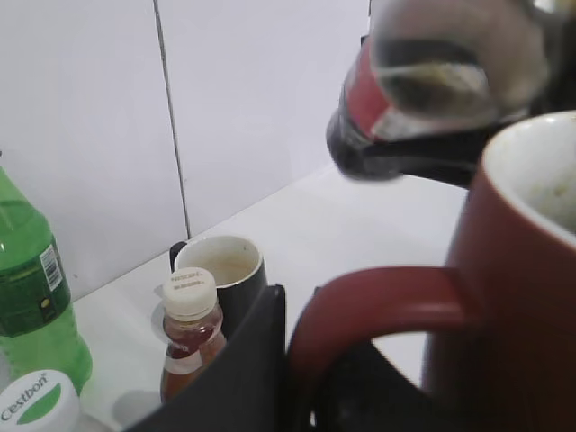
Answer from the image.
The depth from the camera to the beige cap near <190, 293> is 270mm.
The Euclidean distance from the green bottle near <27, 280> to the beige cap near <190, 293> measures 129mm.
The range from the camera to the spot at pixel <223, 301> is 387mm.
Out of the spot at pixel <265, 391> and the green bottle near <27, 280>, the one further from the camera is the green bottle near <27, 280>.
